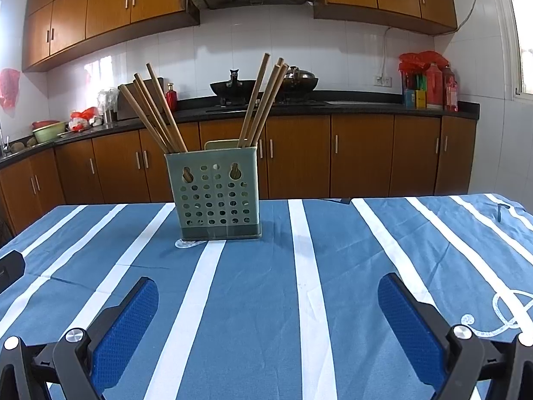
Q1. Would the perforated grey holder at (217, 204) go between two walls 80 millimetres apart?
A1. no

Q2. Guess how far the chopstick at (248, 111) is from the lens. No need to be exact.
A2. roughly 320 millimetres

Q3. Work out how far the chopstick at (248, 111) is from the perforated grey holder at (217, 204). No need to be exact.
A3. roughly 146 millimetres

